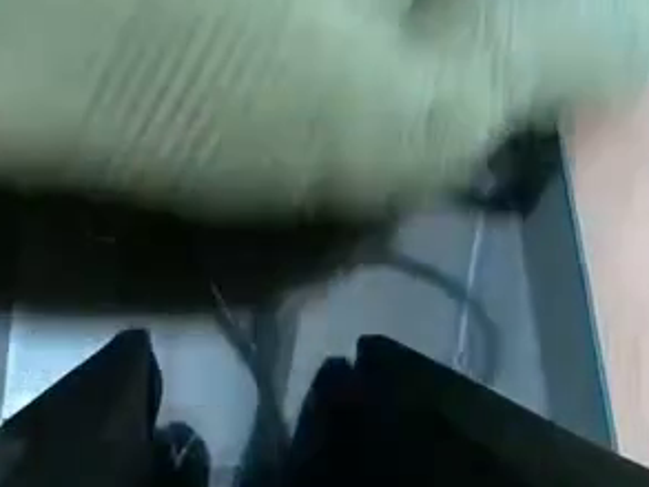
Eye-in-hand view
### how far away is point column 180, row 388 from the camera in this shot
11.1 cm

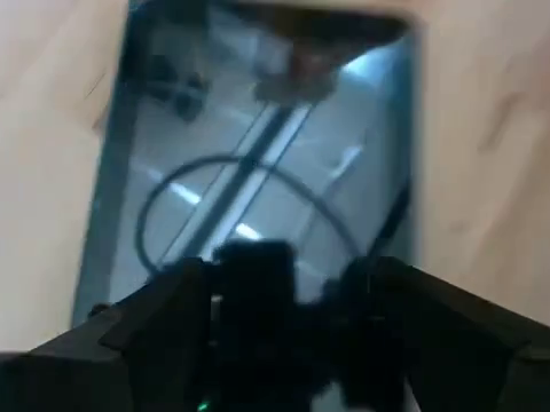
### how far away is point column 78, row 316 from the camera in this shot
12.1 cm

